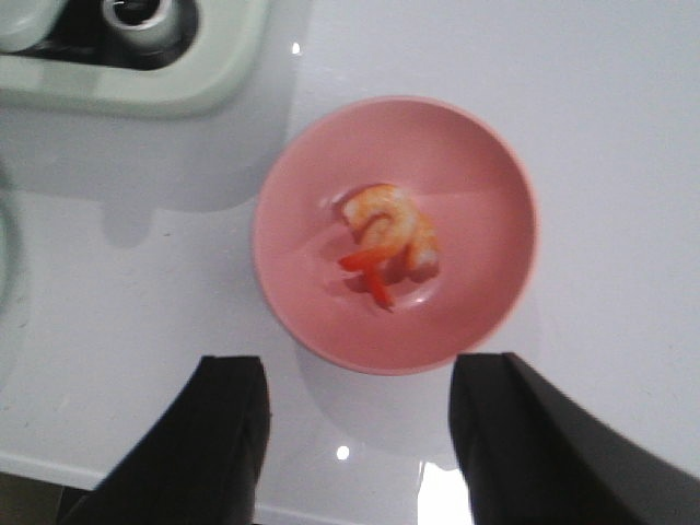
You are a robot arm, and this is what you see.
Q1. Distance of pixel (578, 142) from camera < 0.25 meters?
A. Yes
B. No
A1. B

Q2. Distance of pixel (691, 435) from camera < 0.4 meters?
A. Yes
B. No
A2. A

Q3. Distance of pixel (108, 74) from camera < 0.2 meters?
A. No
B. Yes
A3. A

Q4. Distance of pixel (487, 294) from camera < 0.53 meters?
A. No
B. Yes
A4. B

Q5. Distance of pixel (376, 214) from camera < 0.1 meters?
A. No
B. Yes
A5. A

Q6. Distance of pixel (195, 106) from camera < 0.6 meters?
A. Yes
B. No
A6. A

